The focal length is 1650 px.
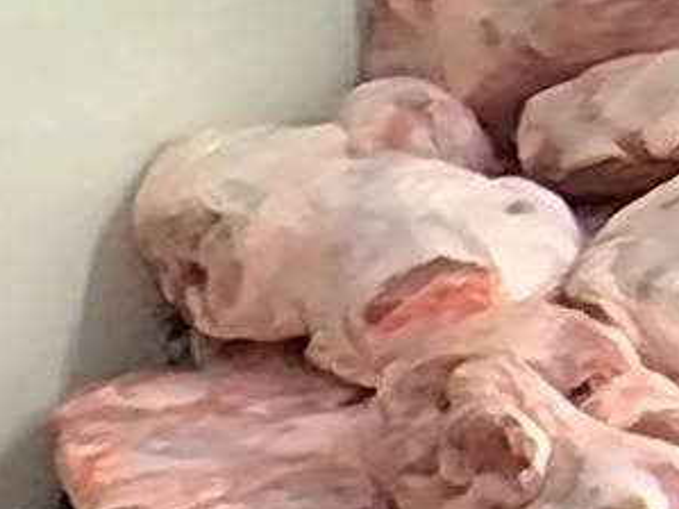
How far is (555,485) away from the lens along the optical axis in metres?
0.891

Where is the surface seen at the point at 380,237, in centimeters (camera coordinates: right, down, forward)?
(3.0, -1.2, 119.3)

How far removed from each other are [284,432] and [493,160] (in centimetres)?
45.4

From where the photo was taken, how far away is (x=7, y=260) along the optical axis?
1318 millimetres

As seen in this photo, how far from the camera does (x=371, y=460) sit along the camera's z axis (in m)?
1.082

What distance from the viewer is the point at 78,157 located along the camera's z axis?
1.344 m

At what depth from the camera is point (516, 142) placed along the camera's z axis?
1503 mm

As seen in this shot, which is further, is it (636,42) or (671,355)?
(636,42)

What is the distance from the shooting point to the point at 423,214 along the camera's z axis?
3.877 ft

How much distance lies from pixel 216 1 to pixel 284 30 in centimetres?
8.4

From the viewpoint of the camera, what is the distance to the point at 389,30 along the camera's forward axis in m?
1.588

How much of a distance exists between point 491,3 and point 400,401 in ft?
1.746

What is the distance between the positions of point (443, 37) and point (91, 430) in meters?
0.531

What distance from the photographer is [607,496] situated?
0.873m

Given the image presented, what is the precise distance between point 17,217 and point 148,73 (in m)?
0.161

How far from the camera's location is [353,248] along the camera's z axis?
1.207 metres

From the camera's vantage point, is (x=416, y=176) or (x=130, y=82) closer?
(x=416, y=176)

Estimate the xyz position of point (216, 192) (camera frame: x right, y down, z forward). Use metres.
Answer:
(-0.093, -0.047, 1.263)

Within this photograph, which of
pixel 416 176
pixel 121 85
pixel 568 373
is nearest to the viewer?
pixel 568 373

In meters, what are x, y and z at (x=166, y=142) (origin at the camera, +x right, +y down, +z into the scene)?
(-0.142, -0.092, 1.376)

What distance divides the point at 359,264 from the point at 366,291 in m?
0.022

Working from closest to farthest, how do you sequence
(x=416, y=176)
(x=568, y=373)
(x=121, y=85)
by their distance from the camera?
(x=568, y=373) → (x=416, y=176) → (x=121, y=85)

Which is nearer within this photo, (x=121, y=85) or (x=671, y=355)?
(x=671, y=355)
